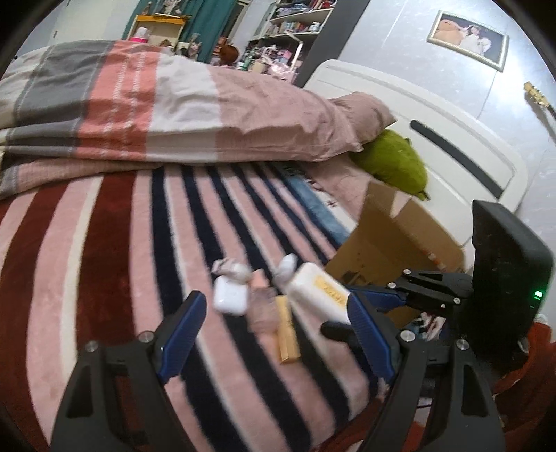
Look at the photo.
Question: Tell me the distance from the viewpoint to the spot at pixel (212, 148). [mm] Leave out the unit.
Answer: 439

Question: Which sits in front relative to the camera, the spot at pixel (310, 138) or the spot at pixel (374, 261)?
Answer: spot at pixel (374, 261)

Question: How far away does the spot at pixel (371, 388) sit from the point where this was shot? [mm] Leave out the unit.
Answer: 218

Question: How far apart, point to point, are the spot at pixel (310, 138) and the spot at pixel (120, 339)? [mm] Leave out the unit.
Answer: 621

